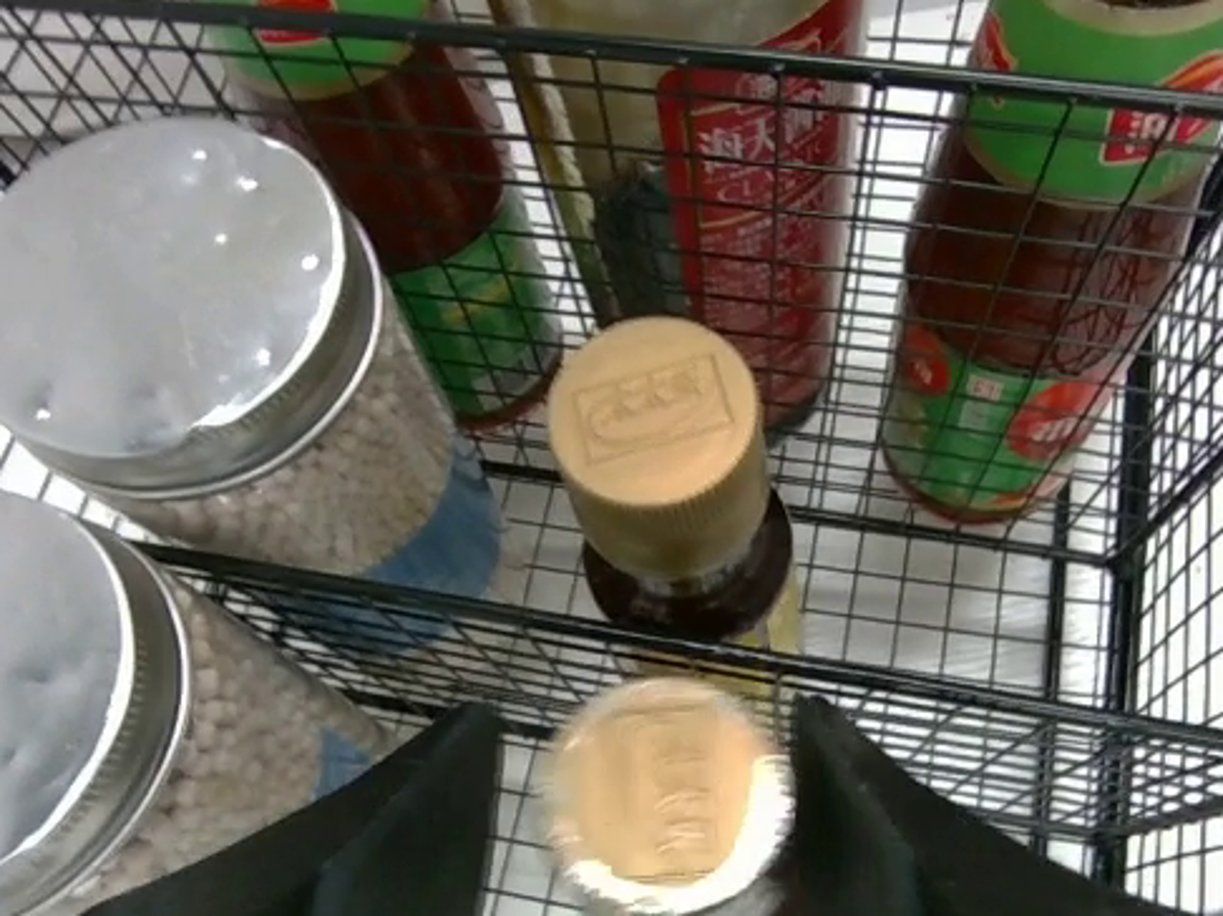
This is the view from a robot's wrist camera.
The breadth of the yellow cap at pixel [655, 418] is about 2.6 cm.
The distance from the camera to the yellow cap at pixel [655, 418] is 12.7 cm.
Measured point to point, the yellow cap at pixel [655, 418] and the brown bottle at pixel [1058, 207] are 8.2 cm apart.
